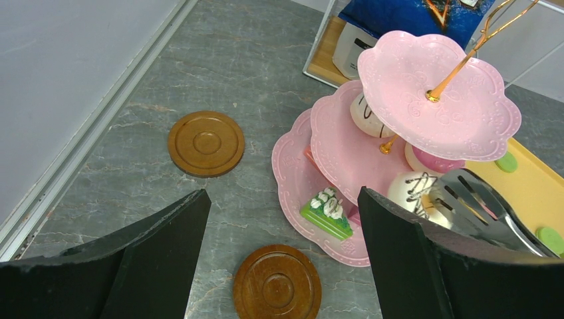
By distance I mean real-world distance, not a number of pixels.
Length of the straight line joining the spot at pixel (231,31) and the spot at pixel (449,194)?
18.8 inches
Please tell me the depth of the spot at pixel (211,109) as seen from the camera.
18.0 inches
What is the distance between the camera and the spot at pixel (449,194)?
10.4 inches
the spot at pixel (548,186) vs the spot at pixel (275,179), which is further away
the spot at pixel (548,186)
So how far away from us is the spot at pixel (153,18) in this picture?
21.1 inches
